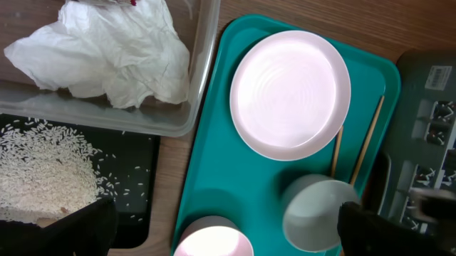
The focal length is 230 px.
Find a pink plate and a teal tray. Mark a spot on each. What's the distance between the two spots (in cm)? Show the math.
Pink plate: at (290, 95), depth ≈ 34.6 cm
Teal tray: at (238, 180), depth ≈ 36.6 cm
Offset across the image ≈ 15.3 cm
Depth offset = 36.6 - 34.6 = 2.0 cm
Total distance = sqrt(offset across the image^2 + depth offset^2) = sqrt(15.3^2 + 2.0^2) = 15.4 cm
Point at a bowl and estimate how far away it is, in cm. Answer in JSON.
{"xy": [315, 195], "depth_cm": 35.6}
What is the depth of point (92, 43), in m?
0.270
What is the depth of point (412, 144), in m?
0.345
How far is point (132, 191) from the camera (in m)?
0.337
